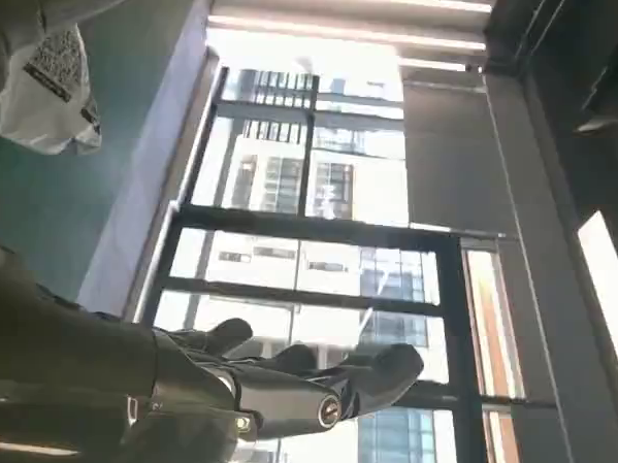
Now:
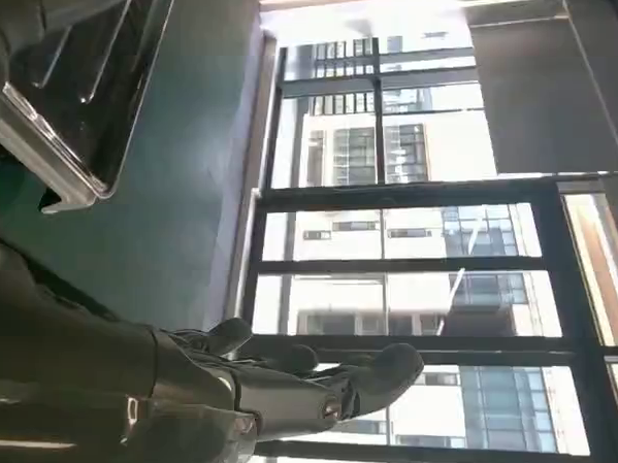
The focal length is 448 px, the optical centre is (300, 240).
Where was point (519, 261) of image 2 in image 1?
[423, 307]
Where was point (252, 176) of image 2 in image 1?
[172, 188]
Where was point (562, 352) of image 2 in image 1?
[448, 397]
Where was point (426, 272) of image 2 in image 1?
[337, 307]
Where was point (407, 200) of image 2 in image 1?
[325, 235]
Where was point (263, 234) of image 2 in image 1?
[175, 248]
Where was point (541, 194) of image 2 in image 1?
[444, 246]
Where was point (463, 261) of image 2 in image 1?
[372, 300]
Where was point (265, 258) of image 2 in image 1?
[174, 273]
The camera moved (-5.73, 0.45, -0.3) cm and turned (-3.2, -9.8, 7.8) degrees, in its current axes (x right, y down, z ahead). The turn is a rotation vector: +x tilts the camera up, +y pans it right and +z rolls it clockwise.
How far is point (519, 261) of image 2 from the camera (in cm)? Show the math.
Match in image 1: (423, 307)
Lens distortion: small
Corrected for the turn = (423, 307) rotated by (3.2, 9.8, -7.8) degrees = (516, 261)
Disparity in x = 516 - 519 = -3 px, too small to triangulate
Depth ≈ 300.7 cm
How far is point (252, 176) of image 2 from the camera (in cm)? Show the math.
Match in image 1: (172, 188)
Lens distortion: small
Corrected for the turn = (172, 188) rotated by (3.2, 9.8, -7.8) degrees = (244, 177)
Disparity in x = 244 - 252 = -8 px, too small to triangulate
Depth ≈ 356.7 cm
